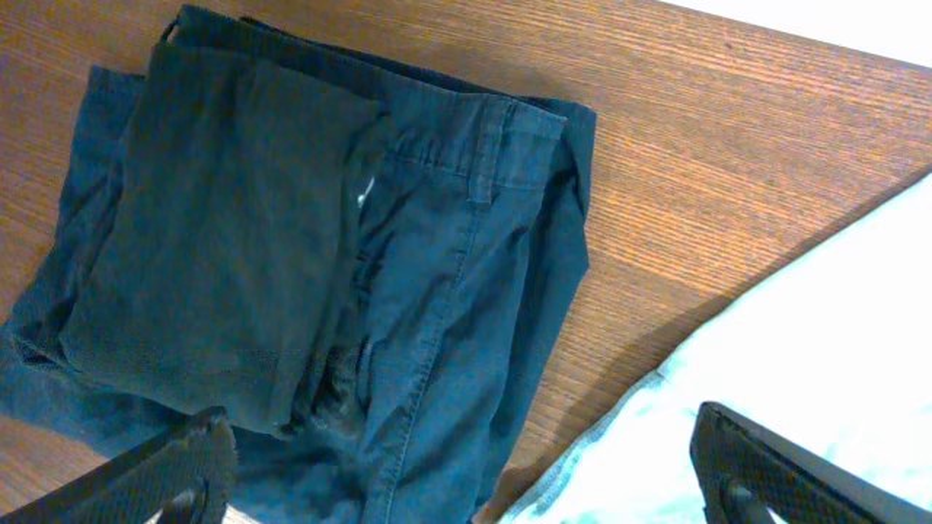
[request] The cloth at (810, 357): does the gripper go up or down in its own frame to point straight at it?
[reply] down
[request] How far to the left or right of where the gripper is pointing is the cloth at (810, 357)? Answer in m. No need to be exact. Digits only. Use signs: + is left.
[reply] -0.17
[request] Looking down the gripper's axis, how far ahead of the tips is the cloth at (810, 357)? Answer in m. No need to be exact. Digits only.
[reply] 0.12
